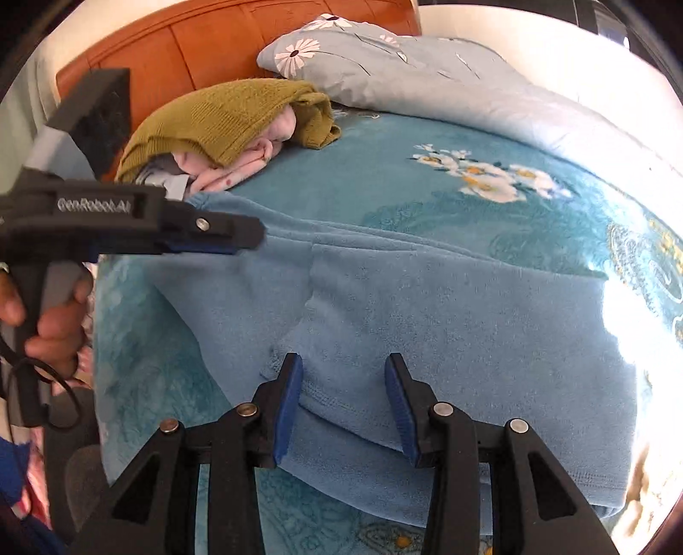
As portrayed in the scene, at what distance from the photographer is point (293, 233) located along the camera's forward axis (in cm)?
20.9

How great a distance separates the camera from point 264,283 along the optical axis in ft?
0.61

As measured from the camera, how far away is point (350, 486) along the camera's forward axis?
9.7 centimetres

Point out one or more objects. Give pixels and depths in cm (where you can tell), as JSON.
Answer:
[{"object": "orange headboard", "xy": [205, 38]}, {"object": "folded hem", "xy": [341, 405], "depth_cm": 12.0}, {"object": "teal flowered blanket", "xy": [384, 170], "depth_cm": 30.3}, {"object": "mustard knit sweater", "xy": [222, 115], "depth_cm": 27.7}, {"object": "pale daisy-print quilt", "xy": [406, 72]}]

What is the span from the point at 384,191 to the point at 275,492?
28.2 centimetres

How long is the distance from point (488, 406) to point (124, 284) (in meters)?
0.39

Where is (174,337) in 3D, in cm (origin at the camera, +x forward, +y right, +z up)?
(18.4, -13.8, -3.6)

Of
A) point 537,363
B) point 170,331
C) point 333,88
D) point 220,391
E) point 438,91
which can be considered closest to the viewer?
point 537,363

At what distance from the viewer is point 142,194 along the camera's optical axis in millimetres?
76

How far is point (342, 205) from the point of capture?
263 mm

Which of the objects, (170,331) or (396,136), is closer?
(170,331)

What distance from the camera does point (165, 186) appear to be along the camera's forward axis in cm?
31.2

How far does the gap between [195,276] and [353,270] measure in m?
0.14

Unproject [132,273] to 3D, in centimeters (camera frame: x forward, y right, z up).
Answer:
(26.4, -27.4, 2.7)

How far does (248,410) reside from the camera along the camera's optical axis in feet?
0.25

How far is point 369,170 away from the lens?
0.31 metres

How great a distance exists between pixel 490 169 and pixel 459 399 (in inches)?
11.96

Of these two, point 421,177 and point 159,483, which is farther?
point 421,177
